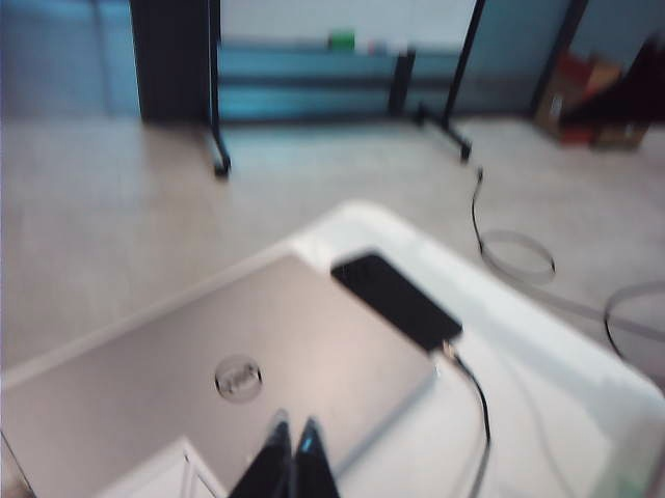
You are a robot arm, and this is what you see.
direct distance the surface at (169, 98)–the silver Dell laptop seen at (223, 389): 218 cm
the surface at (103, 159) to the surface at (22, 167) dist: 30 cm
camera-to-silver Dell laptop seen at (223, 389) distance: 41 cm
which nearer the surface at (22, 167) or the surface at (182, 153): the surface at (22, 167)
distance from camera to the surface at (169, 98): 228 cm
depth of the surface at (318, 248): 62 cm
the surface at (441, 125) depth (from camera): 269 cm
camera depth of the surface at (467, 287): 60 cm
